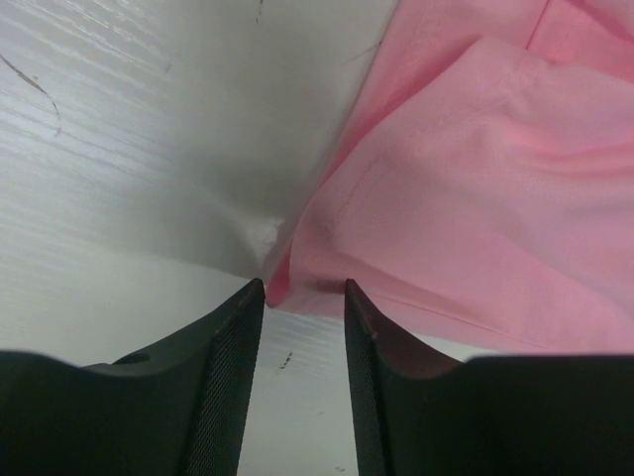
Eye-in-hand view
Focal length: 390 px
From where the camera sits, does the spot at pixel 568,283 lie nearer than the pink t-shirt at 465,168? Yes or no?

no

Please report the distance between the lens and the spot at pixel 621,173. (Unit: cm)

Its depth is about 15.0 centimetres.

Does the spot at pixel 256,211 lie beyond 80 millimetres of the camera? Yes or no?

yes

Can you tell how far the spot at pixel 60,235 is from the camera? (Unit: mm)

I'd estimate 129 millimetres.

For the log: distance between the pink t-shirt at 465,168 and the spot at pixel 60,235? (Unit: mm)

Around 141 millimetres.

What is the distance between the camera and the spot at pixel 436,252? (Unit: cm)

Its depth is about 16.0 centimetres.

